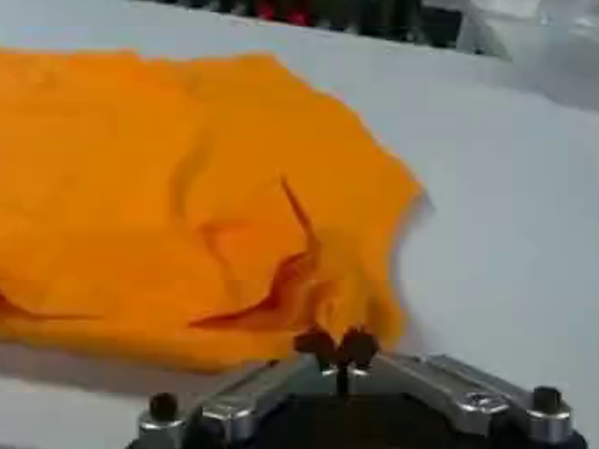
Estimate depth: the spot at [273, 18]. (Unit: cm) 142.7cm
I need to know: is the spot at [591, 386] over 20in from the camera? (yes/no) No
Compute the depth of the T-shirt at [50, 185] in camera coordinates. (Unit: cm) 34.1cm
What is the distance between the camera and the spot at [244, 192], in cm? 35.4cm
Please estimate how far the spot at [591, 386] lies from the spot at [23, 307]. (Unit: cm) 25.6cm
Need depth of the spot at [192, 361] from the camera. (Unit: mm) 241mm
